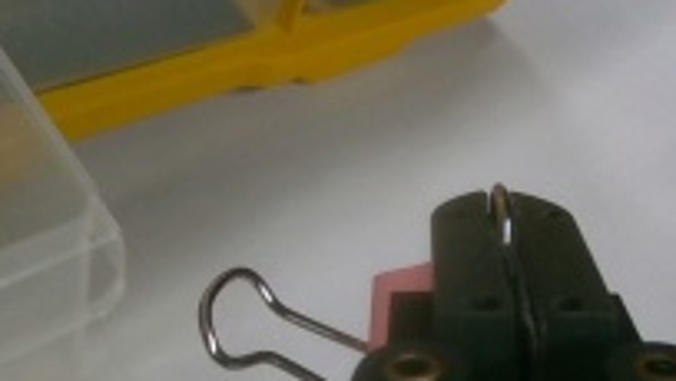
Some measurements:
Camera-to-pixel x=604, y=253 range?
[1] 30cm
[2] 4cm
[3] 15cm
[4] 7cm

[1]

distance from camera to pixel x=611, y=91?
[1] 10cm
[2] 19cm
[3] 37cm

[3]

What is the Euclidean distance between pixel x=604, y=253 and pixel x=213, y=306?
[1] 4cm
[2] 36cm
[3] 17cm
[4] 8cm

[3]

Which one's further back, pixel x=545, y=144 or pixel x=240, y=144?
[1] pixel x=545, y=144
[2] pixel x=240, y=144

[1]

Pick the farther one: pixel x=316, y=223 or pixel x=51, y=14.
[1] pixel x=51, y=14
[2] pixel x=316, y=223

[2]

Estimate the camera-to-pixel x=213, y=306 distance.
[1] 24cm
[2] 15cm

[1]

